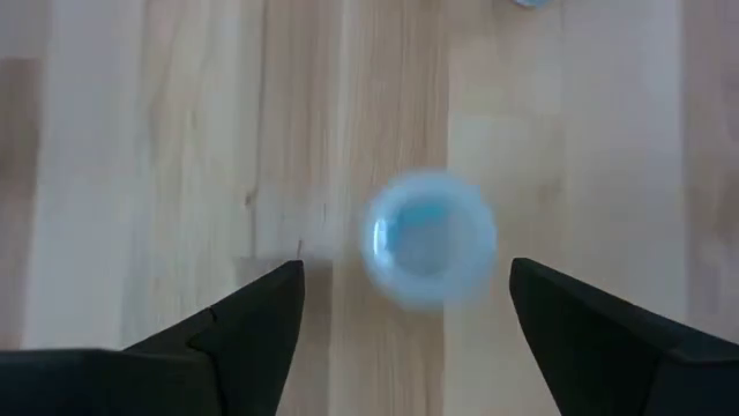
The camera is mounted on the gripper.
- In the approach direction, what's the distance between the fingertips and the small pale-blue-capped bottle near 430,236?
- ~36 millimeters
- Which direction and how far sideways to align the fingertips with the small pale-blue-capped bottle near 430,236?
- 12 millimeters right
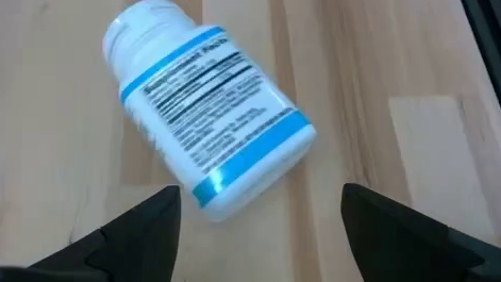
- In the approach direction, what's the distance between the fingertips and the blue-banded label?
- ~12 millimeters
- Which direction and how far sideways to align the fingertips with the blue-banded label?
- 18 millimeters left
